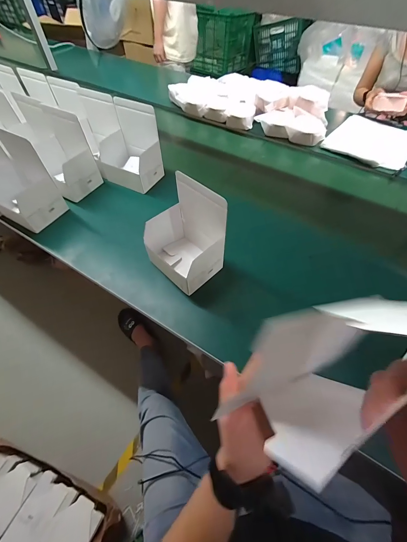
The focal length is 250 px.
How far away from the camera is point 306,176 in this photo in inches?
39.45

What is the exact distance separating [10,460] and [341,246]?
1384 mm

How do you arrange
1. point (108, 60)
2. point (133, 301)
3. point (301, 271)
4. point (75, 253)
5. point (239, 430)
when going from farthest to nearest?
point (108, 60) > point (301, 271) > point (75, 253) > point (133, 301) > point (239, 430)

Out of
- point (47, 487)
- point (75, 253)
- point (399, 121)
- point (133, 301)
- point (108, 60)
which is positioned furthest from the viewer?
point (108, 60)

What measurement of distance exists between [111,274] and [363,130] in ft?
3.917

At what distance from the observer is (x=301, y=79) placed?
6.619 ft

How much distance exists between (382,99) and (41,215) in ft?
4.213

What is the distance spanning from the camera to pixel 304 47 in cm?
190.2

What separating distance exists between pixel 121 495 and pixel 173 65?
2396 mm

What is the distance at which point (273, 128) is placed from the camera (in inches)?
37.11

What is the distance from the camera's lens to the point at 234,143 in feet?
3.512

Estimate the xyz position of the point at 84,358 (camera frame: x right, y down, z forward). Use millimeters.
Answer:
(-747, 552, 1558)

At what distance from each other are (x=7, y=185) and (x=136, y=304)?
1.665ft

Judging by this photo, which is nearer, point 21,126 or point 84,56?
point 21,126

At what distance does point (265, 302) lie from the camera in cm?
53.7

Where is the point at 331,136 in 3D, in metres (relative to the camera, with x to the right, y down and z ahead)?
(0.609, -0.642, 1.150)

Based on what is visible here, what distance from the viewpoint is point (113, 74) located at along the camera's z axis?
175.4 cm

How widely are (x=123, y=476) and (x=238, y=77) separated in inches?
72.10

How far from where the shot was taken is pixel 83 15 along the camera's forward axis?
1465 millimetres

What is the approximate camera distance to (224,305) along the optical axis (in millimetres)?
556

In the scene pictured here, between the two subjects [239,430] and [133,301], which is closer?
[239,430]

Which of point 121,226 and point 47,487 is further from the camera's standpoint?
point 47,487

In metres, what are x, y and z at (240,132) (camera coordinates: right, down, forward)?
(0.157, -0.581, 1.021)
